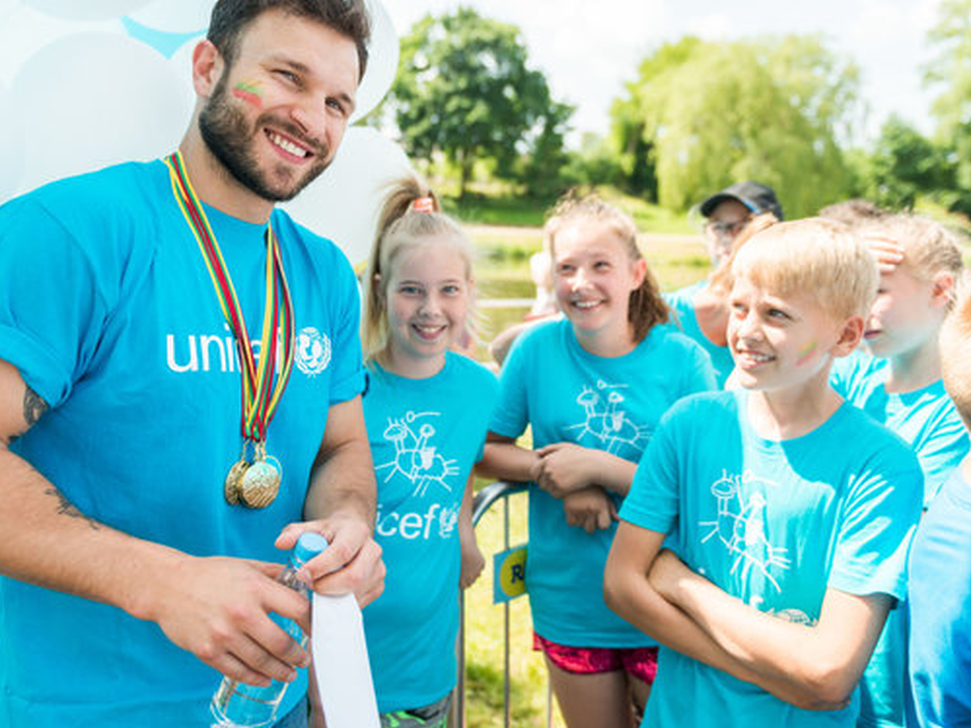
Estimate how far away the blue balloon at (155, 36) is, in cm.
238.9
